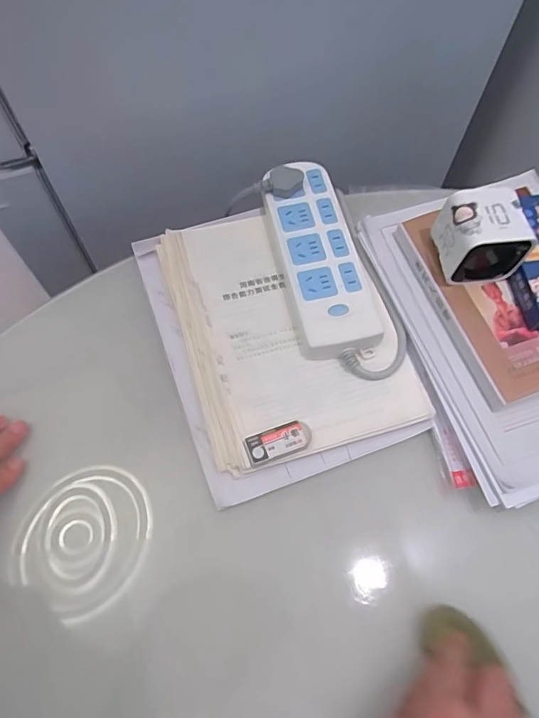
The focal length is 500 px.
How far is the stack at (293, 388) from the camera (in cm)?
49.1
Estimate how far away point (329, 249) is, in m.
0.49
